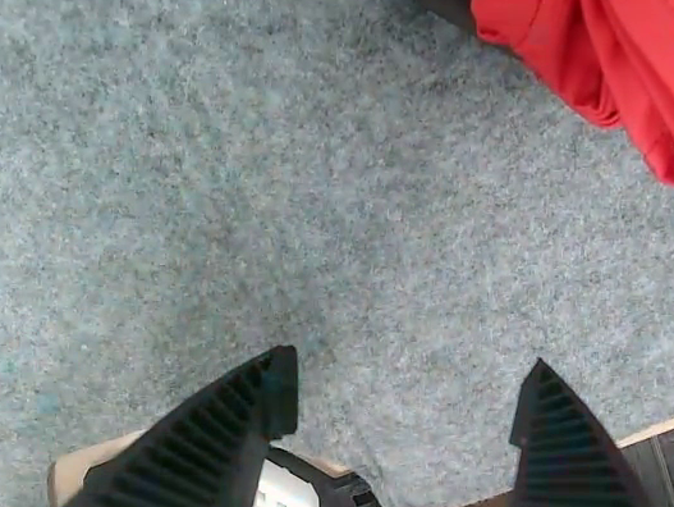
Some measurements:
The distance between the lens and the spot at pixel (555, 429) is 10.0 cm.
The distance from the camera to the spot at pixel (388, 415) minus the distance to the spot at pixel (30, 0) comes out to 4.9 cm.
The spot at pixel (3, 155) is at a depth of 20.9 cm.
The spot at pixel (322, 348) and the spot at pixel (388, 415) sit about 4.2 cm from each other.
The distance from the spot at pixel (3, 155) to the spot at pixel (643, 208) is 23.8 cm.
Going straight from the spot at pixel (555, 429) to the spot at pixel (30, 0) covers 20.5 cm.
